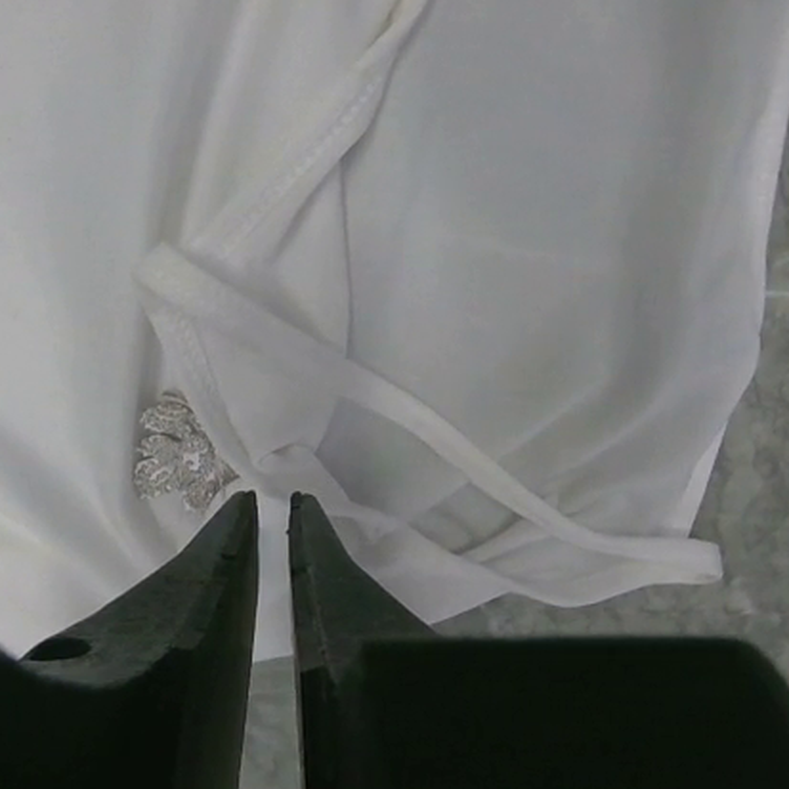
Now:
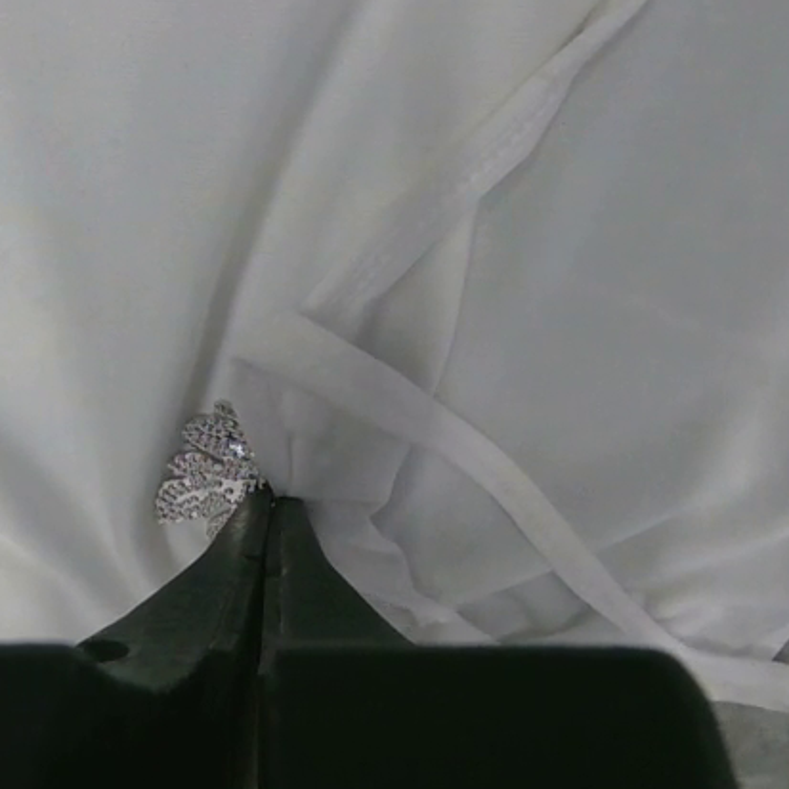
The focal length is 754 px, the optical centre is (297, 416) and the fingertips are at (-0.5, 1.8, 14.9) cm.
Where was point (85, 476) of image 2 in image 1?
[72, 463]
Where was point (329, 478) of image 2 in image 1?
[274, 431]
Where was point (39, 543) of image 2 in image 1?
[42, 527]
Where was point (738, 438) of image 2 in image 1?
[589, 342]
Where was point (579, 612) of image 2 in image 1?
[507, 518]
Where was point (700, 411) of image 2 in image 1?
[553, 324]
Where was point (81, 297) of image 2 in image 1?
[47, 306]
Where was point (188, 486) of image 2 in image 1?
[157, 463]
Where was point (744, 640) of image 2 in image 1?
[651, 524]
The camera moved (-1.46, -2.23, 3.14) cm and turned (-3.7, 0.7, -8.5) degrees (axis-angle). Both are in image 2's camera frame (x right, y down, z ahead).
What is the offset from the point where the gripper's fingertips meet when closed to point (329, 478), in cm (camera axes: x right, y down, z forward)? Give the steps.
In image 1: (274, 431)
Lens distortion: small
Corrected for the turn = (274, 431) rotated by (3.7, -0.7, 8.5) degrees = (266, 378)
Parallax in y = 378 - 478 = -100 px
Pixels from centre = 378 - 416 = -38 px
Depth = (focal length * move down - pixels from centre * move ahead) / parallax = (754 * (-2.23) - (-38) * 3.14) / (-100) = (-1681.42 - (-119.32)) / (-100) = -1562.1 / (-100) = 15.6 cm
Right of the camera = (x - centre x) * depth / focal length = (329 - 297) * 15.6 / 754 = 0.7 cm
Down from the camera = (y - centre y) * depth / focal length = (478 - 416) * 15.6 / 754 = 1.3 cm
From the fingertips = (right, down, depth) - fingertips = (0.7, 1.3, 15.6) - (-0.5, 1.8, 14.9) = (1.2, -0.5, 0.7) cm
Between the fingers? maybe
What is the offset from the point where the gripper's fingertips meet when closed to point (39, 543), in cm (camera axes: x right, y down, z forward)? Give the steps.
In image 1: (42, 527)
Lens distortion: small
Corrected for the turn = (42, 527) rotated by (3.7, -0.7, 8.5) degrees = (23, 439)
Parallax in y = 439 - 543 = -104 px
Pixels from centre = 439 - 416 = 23 px
Depth = (focal length * move down - pixels from centre * move ahead) / parallax = (754 * (-2.23) - 23 * 3.14) / (-104) = (-1681.42 - 72.22) / (-104) = -1753.64 / (-104) = 16.9 cm
Right of the camera = (x - centre x) * depth / focal length = (39 - 297) * 16.9 / 754 = -5.8 cm
Down from the camera = (y - centre y) * depth / focal length = (543 - 416) * 16.9 / 754 = 2.8 cm
From the fingertips = (right, down, depth) - fingertips = (-5.8, 2.8, 16.9) - (-0.5, 1.8, 14.9) = (-5.3, 1.0, 2.0) cm
Between the fingers? no
